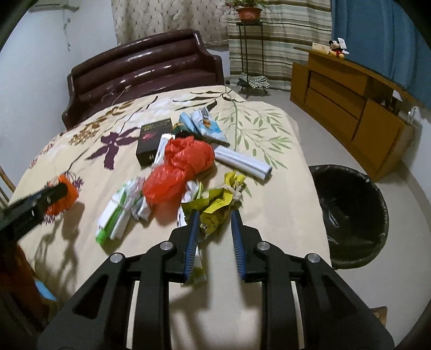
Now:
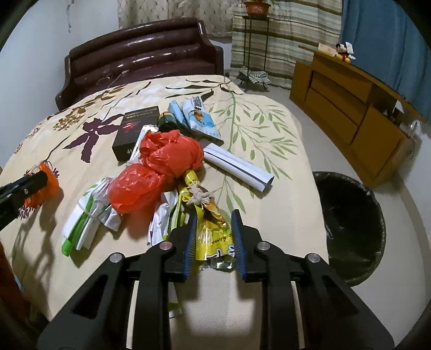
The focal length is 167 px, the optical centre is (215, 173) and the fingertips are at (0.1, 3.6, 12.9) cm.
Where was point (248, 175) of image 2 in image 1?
[251, 168]
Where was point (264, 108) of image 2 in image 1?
[262, 112]
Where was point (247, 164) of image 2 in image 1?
[250, 159]
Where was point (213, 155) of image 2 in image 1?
[222, 154]
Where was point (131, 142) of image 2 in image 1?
[152, 149]
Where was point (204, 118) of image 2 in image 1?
[212, 126]
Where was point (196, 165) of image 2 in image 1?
[210, 163]
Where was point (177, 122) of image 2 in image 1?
[189, 130]
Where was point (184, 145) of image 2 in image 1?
[199, 147]
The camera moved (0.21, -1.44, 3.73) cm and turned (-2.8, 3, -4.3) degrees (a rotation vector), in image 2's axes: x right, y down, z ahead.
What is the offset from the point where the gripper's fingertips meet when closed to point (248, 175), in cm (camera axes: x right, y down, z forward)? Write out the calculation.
In image 1: (251, 168)
Lens distortion: small
Without the rotation = (251, 168) rotated by (2.8, -3, 4.3) degrees = (243, 162)
Disparity in y = 162 - 175 = -13 px
Pixels from centre = 162 - 173 = -11 px
Depth = (focal length * move down - pixels from centre * move ahead) / disparity = (167 * (-1.44) - (-11) * 3.73) / (-13) = (-240.48 - (-41.03)) / (-13) = -199.45 / (-13) = 15.3 cm
Right of the camera = (x - centre x) * depth / focal length = (248 - 215) * 15.3 / 167 = 3.0 cm
Down from the camera = (y - centre y) * depth / focal length = (175 - 173) * 15.3 / 167 = 0.2 cm
From the fingertips = (right, down, depth) - fingertips = (3.0, 0.2, 15.3) - (0.1, 3.6, 12.9) = (2.9, -3.4, 2.4) cm
Would closing now pinch that exact spot? no
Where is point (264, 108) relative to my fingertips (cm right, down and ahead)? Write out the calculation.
In image 1: (262, 112)
Lens distortion: small
Without the rotation = (262, 112) rotated by (2.8, -3, 4.3) degrees = (258, 107)
Disparity in x = 258 - 264 = -6 px, too small to triangulate
Depth by eye: about 25.4 cm
Right of the camera: about 8.1 cm
Down from the camera: about -10.9 cm
From the fingertips = (right, down, depth) - fingertips = (8.1, -10.9, 25.4) - (0.1, 3.6, 12.9) = (8.0, -14.5, 12.5) cm
Would closing now pinch that exact spot? no
